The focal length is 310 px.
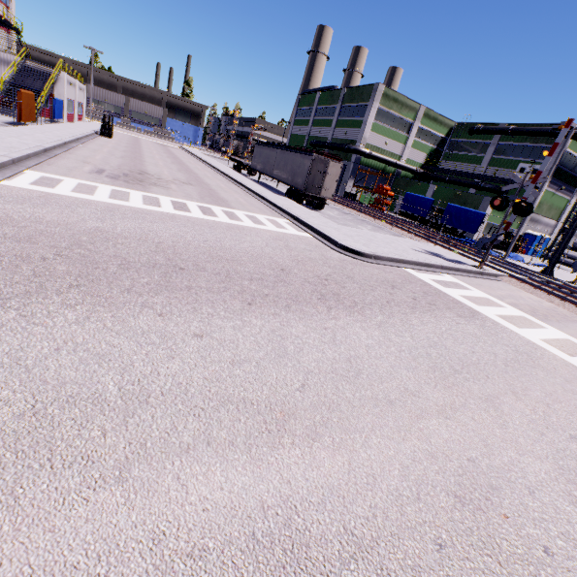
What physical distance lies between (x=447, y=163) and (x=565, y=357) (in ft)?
160

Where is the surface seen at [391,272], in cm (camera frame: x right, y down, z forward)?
(388, -64, 1161)

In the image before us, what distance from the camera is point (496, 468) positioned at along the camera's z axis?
12.4 feet

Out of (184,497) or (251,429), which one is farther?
(251,429)

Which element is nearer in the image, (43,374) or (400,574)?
(400,574)

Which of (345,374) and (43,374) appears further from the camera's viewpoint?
(345,374)

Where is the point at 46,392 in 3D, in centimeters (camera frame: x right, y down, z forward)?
(-239, 102, 314)

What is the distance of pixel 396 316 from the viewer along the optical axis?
7.52m

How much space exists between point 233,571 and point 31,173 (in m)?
13.6

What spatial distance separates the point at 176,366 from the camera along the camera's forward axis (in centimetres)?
395

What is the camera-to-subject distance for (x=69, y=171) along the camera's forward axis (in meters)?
12.8

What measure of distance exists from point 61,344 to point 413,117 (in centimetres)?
5150

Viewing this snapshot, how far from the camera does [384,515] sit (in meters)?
2.88

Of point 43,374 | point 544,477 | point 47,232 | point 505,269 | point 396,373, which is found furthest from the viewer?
point 505,269

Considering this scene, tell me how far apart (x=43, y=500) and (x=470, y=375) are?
20.4 ft

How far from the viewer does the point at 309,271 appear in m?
9.03

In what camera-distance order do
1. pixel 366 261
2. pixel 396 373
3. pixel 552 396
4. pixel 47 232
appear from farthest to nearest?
pixel 366 261 → pixel 47 232 → pixel 552 396 → pixel 396 373

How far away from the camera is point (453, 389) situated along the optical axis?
517 cm

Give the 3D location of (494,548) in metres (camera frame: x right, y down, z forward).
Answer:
(1.87, 2.36, 2.86)

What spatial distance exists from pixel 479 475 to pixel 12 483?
176 inches

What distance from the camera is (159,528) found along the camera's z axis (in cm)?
234

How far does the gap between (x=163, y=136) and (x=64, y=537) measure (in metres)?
84.7

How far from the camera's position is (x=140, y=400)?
3.34m
